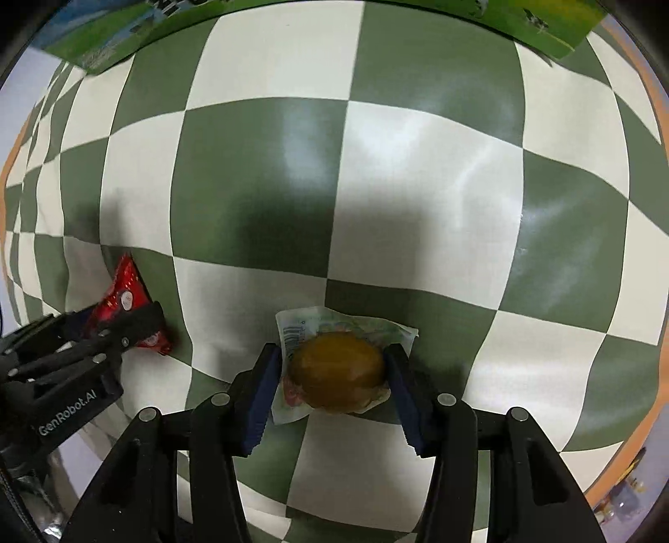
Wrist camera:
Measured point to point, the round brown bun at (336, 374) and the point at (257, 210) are 7.6 centimeters apart.
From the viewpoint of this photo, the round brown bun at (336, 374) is 9.5 centimeters away.
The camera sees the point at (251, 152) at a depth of 9.9 centimeters.
